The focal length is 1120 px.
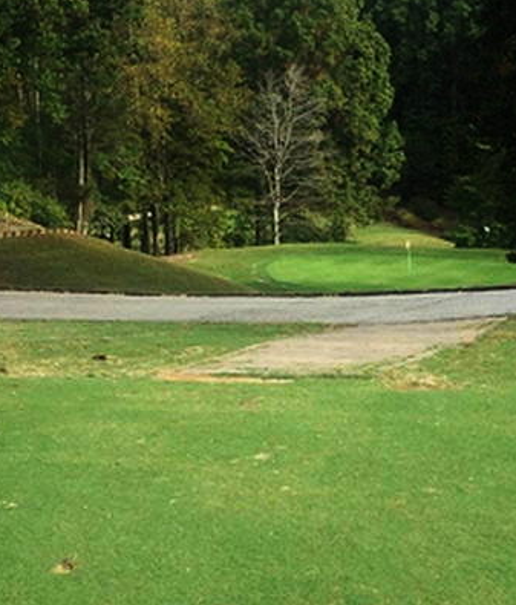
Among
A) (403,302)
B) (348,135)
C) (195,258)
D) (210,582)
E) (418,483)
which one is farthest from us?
(348,135)

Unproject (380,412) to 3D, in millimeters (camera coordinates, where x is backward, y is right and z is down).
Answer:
(-6865, 756, 680)

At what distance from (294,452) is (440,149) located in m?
73.5

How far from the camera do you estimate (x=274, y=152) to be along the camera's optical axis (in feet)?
199

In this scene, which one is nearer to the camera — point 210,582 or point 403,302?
point 210,582

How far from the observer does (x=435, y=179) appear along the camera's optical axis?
3081 inches

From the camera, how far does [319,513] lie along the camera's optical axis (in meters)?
4.72

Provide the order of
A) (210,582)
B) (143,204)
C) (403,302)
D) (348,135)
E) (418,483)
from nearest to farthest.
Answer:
(210,582) → (418,483) → (403,302) → (143,204) → (348,135)

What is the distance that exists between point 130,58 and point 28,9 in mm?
12972

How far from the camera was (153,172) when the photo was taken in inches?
2218

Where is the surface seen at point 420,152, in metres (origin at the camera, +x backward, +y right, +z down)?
(-78.30, 11.38, -10.48)

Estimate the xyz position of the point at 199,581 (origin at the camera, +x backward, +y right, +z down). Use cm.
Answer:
(-401, -21, 99)

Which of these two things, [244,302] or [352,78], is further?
[352,78]

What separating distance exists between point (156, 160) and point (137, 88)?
5016 mm

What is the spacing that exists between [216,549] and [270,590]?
462mm

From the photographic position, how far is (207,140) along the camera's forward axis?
55865 mm

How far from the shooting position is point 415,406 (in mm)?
7083

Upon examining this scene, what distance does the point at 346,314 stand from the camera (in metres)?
14.5

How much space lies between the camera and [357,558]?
4.19m

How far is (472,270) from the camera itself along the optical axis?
42850 millimetres

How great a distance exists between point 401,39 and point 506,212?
46.9m

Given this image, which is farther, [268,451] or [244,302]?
[244,302]

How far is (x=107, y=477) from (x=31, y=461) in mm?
570
